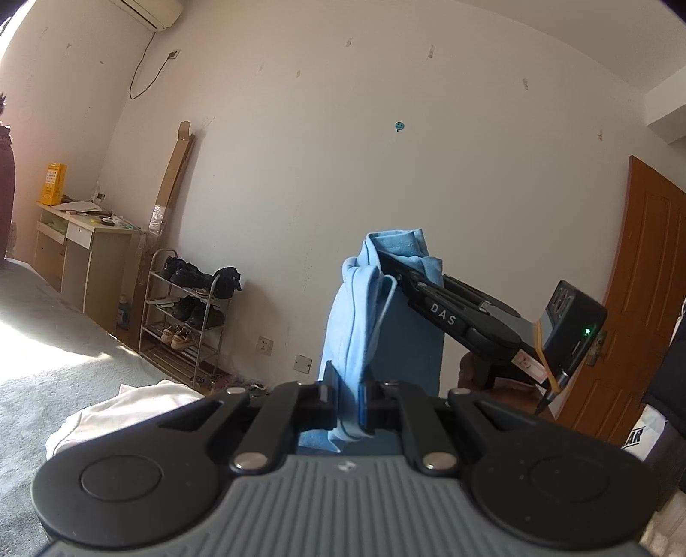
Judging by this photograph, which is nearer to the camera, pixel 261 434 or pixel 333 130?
pixel 261 434

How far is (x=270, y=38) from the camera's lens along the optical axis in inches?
63.04

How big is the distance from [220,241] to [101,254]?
0.693 meters

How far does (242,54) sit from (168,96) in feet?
1.935

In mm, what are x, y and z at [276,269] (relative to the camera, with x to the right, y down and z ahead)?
(-339, -49, 1615)

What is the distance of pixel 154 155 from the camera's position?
1.736 meters

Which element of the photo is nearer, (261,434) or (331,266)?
(261,434)

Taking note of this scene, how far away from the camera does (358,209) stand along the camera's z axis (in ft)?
5.076

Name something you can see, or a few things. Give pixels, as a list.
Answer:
- white garment (128, 411)

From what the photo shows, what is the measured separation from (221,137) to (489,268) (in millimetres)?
1634

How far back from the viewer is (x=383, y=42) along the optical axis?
1.471 metres

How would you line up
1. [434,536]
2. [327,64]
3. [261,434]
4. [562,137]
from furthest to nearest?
[327,64] → [562,137] → [261,434] → [434,536]

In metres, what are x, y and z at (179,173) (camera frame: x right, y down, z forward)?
(-0.971, -0.637, 1.669)

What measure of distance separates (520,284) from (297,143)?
4.396 ft

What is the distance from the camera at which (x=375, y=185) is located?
1.528 metres

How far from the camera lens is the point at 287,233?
160.3cm

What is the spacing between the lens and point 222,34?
1.665 m

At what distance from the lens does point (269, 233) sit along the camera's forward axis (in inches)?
63.70
